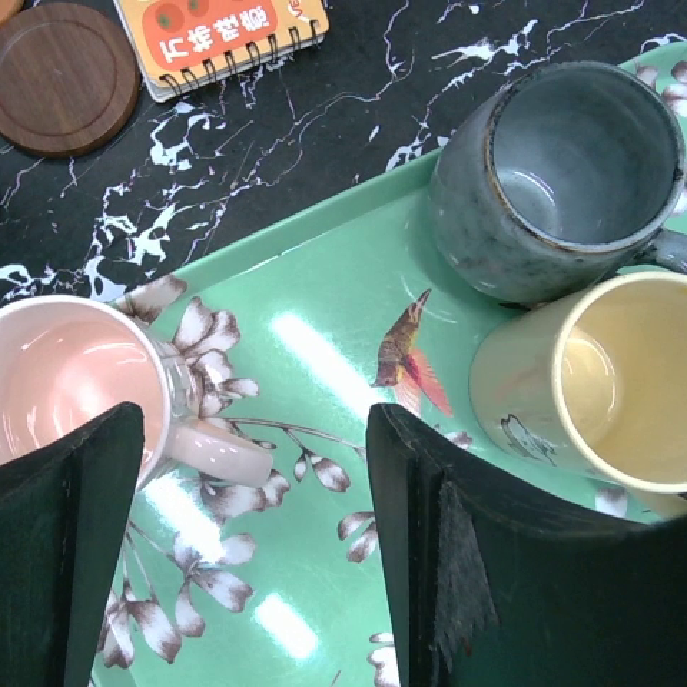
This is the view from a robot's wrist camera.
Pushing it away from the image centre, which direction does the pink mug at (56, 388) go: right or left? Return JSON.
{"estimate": "left"}
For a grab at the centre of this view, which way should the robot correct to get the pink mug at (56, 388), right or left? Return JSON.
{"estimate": "left"}
